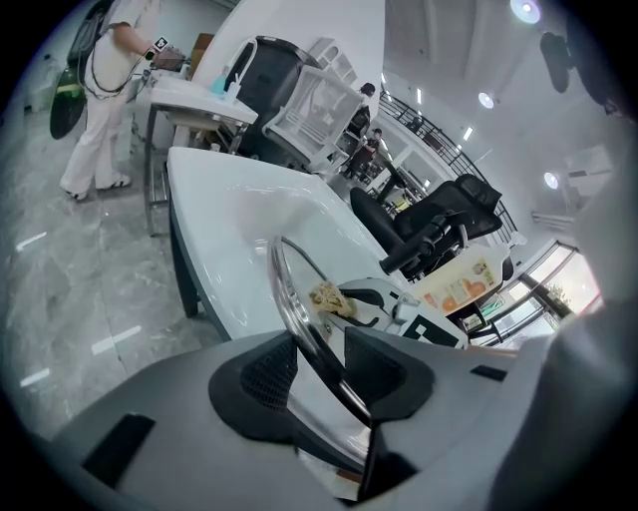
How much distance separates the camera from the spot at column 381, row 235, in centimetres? 65.7 cm
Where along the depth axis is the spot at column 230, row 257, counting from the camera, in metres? 0.136 m
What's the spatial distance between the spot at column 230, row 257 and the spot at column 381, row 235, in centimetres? 64.3 cm
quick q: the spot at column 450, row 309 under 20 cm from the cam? no
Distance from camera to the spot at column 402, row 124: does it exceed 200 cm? yes
